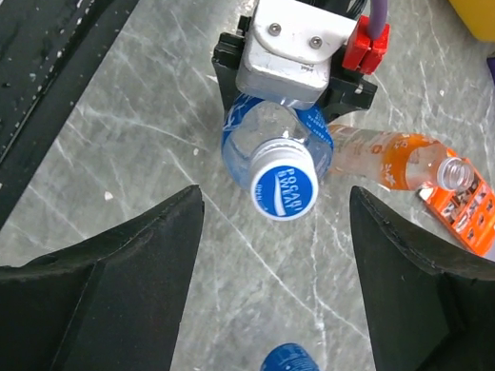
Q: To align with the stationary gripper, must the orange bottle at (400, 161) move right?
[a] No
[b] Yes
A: a
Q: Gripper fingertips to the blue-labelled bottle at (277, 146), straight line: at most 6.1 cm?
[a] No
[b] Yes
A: b
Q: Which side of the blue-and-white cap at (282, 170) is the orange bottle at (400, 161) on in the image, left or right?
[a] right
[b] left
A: a
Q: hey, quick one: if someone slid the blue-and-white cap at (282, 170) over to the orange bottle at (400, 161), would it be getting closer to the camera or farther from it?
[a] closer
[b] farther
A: b
